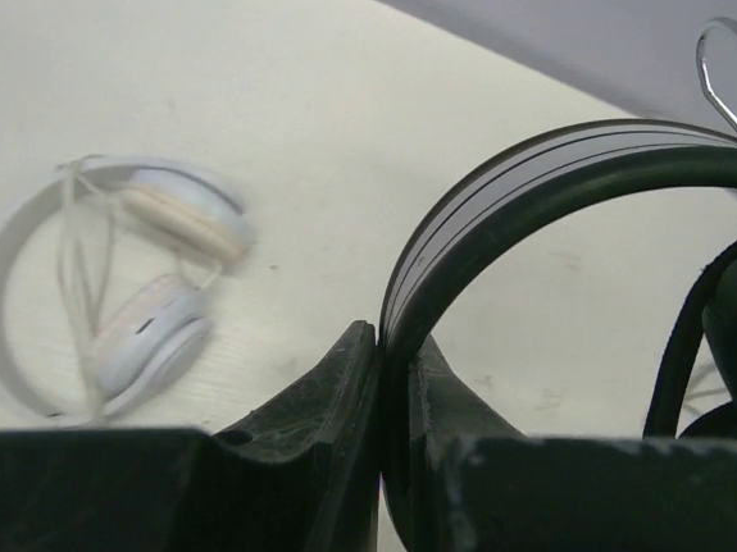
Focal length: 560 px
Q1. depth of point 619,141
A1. 11.0 centimeters

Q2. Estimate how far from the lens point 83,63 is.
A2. 46.5 centimeters

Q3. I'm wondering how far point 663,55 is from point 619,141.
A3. 54.2 centimeters

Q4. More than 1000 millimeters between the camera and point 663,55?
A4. no

